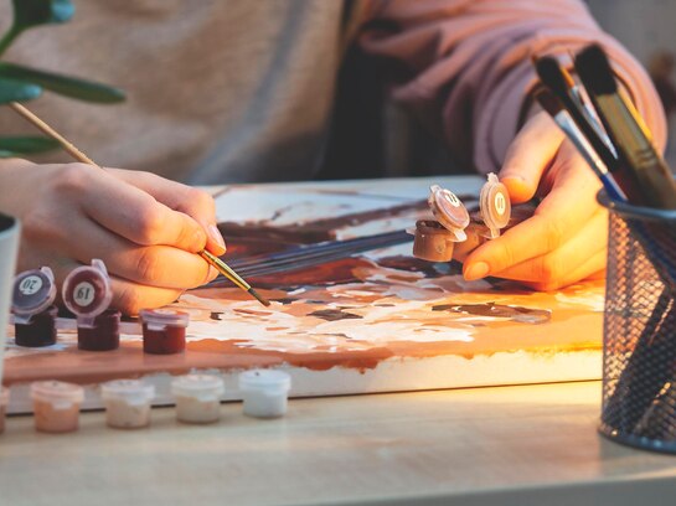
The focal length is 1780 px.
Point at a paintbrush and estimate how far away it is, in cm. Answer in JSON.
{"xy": [89, 161], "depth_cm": 88.9}
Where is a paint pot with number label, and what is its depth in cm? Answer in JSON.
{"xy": [92, 306], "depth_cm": 80.8}
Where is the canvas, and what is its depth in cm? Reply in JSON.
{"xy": [347, 305], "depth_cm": 87.8}
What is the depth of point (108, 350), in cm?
80.4
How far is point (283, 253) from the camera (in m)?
0.986
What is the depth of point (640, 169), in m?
0.727
